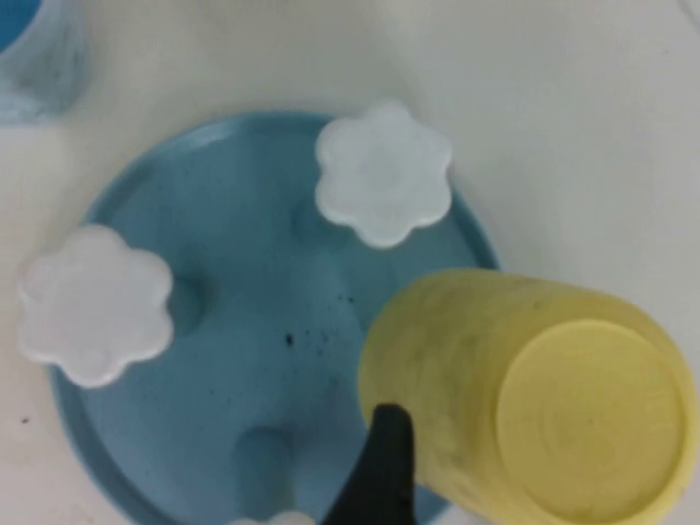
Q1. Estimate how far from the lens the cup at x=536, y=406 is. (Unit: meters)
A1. 0.148

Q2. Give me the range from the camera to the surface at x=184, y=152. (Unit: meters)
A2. 0.285

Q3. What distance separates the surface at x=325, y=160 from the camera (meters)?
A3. 0.149

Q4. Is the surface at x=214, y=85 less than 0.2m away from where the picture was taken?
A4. No

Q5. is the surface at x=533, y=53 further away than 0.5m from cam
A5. No

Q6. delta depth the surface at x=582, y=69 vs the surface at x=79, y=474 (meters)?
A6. 0.050

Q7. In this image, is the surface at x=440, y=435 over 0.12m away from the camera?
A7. Yes

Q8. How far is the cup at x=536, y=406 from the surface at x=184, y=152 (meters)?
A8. 0.194

